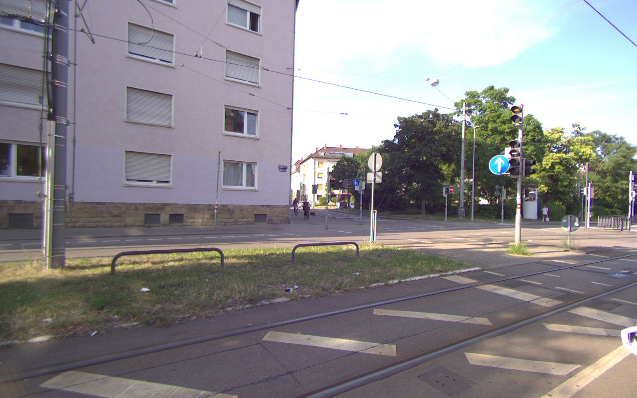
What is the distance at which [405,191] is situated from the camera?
48.0 m

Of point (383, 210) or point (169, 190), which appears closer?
point (169, 190)

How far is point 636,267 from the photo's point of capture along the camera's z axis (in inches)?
332

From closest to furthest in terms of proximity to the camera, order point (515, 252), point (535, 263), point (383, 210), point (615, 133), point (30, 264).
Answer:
1. point (30, 264)
2. point (535, 263)
3. point (515, 252)
4. point (383, 210)
5. point (615, 133)

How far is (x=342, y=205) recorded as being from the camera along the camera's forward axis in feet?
200

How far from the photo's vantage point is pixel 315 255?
776cm

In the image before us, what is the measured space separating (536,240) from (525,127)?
63.8 feet

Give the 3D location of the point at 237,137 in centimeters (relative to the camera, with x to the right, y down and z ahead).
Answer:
(-463, -343, 1815)

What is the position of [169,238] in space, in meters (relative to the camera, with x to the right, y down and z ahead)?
(-5.24, 1.26, 11.32)

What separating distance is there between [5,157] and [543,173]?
1976 inches

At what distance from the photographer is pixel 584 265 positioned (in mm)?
8158

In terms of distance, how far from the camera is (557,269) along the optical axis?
7.69 metres

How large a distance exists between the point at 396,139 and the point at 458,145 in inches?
264

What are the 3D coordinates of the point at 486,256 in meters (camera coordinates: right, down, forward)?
(4.58, 1.46, 9.03)

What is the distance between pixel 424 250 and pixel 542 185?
42.7 m

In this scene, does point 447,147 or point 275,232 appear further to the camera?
point 447,147

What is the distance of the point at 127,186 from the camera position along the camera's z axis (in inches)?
603

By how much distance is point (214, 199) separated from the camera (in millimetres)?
15941

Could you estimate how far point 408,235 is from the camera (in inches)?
553

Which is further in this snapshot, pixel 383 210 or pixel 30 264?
pixel 383 210

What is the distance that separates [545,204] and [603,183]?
2613 cm

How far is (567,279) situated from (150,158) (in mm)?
16578

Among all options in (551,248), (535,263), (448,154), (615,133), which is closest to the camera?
(535,263)
